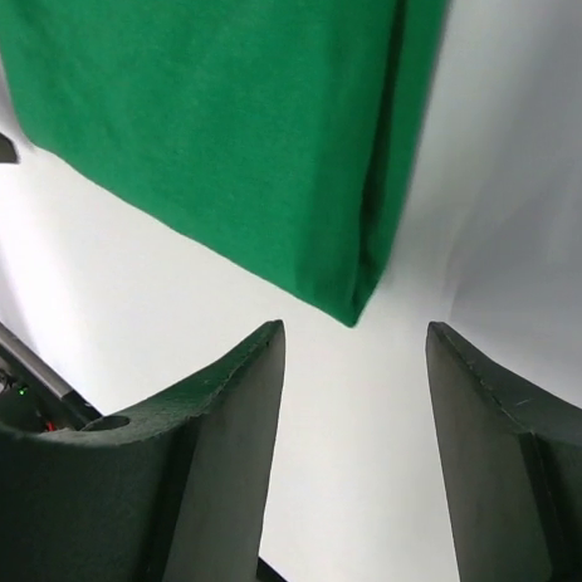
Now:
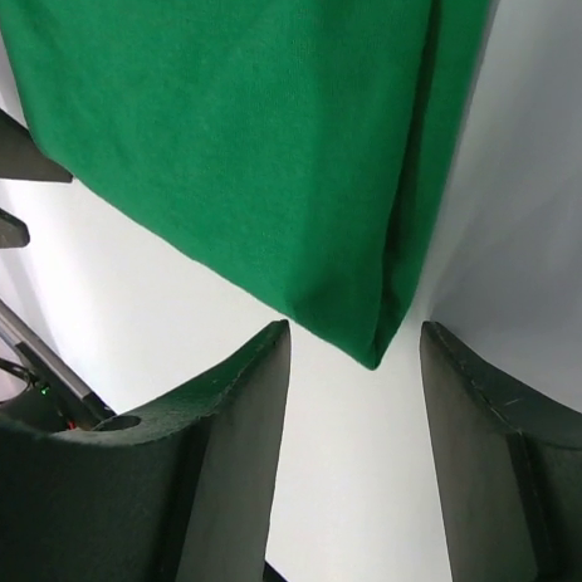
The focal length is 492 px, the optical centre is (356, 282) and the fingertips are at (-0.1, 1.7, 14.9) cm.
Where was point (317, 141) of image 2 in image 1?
[299, 111]
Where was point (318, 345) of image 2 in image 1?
[301, 307]
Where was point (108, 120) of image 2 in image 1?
[99, 102]
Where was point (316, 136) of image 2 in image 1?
[298, 106]
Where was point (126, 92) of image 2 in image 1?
[117, 74]
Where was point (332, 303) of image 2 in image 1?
[315, 267]
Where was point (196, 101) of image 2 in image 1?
[186, 78]
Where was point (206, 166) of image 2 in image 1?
[196, 140]
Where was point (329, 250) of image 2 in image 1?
[314, 213]
